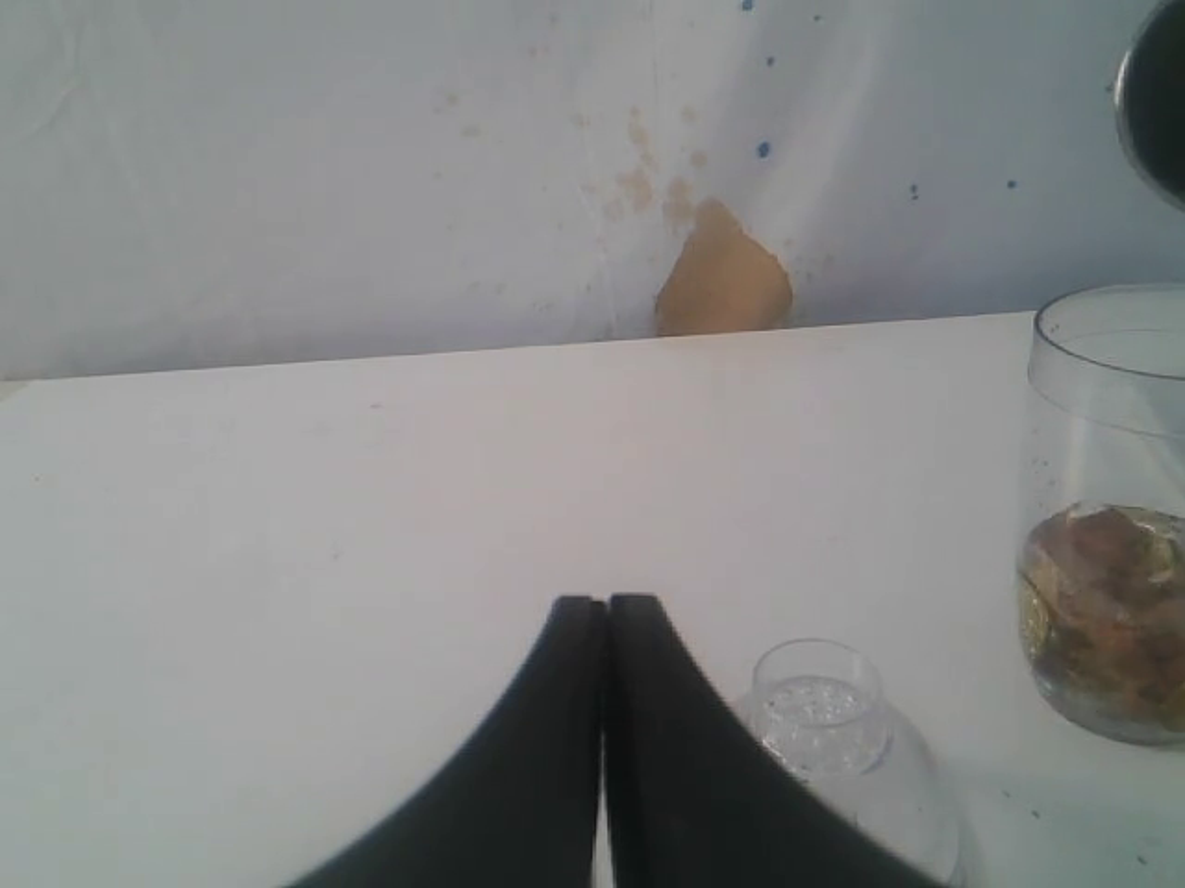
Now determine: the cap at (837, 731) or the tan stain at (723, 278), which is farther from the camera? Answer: The more distant is the tan stain.
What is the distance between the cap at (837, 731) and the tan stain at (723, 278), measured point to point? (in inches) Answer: Close to 17.7 in.
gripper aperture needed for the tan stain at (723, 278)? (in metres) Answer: Approximately 0.081 m.
